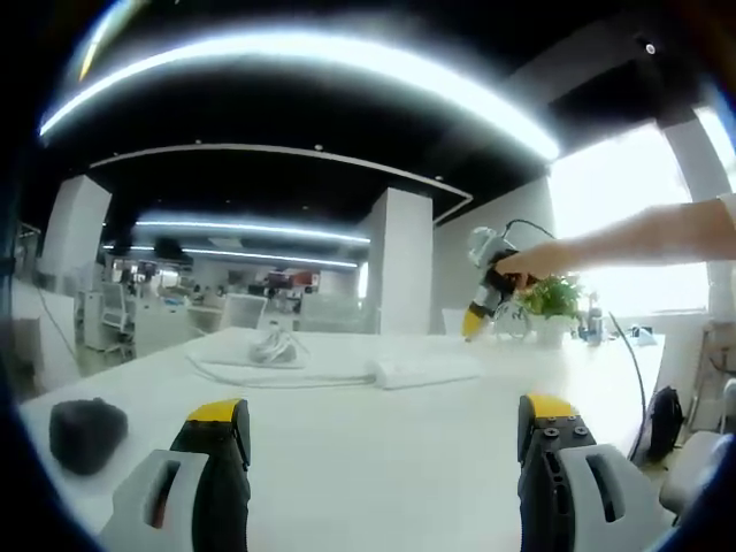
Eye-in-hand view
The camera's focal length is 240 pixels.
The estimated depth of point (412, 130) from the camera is 2.1 m.
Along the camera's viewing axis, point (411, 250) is 3.3 m out.
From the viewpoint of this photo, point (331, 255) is 5.0 m away.
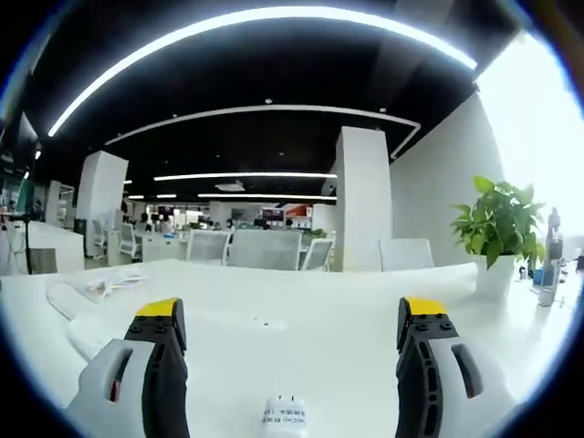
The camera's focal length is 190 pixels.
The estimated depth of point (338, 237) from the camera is 2.8 m.
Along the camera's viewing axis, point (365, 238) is 2.6 m out.
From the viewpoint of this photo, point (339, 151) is 3.0 m away.
